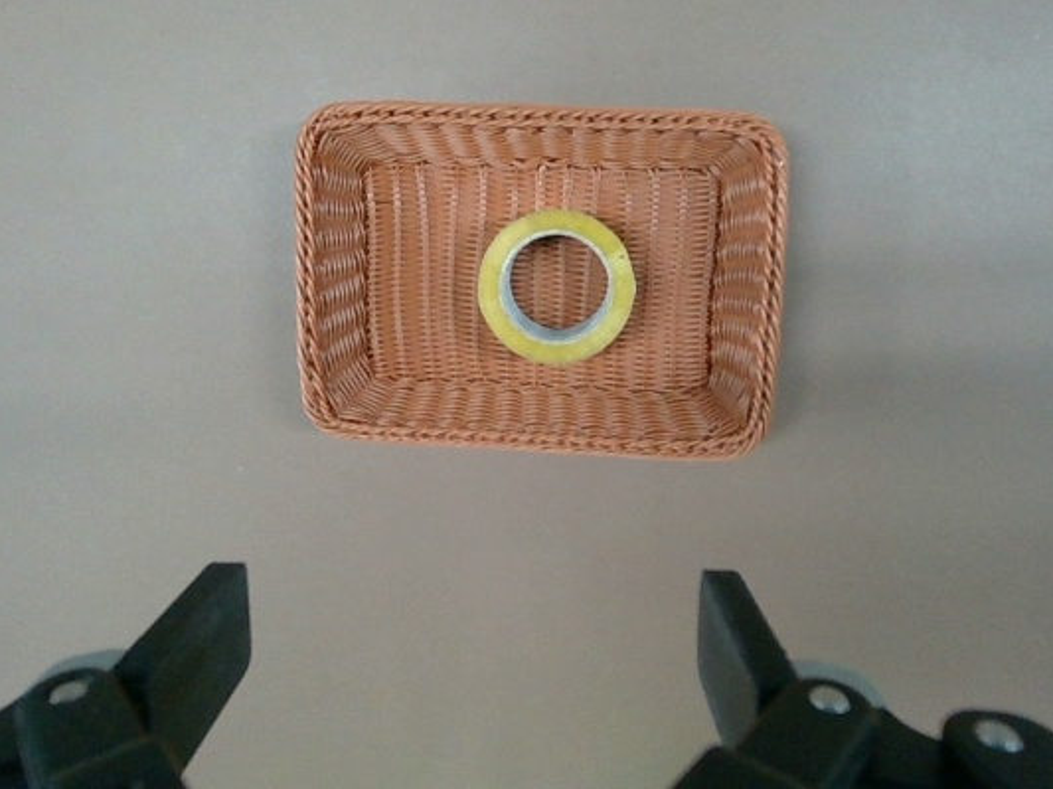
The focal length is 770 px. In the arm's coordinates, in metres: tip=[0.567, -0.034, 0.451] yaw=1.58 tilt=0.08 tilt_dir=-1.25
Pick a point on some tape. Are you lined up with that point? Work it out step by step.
Tape: at (546, 345)
Going straight down, the gripper lands at: (552, 346)
Gap right in the image ≈ -0.004 m
Gap up in the image ≈ 0.001 m
Image right, in the arm's axes = (cos(yaw), sin(yaw)) = (cos(1.58), sin(1.58)) = (-0.009, 1.000)
Image up, in the arm's axes = (-sin(yaw), cos(yaw)) = (-1.000, -0.009)
Move = gap right · image right + gap up · image up = -0.004 · (-0.009, 1.000) + 0.001 · (-1.000, -0.009) = (-0.001, -0.004) m
New position = tip + move = (0.567, -0.034) + (-0.001, -0.004) = (0.566, -0.038) m
Distance to move = √((-0.001)² + (-0.004)²) = 0.004 m
Lined up (within 0.02 m)? 0.004 < 0.02, so yes
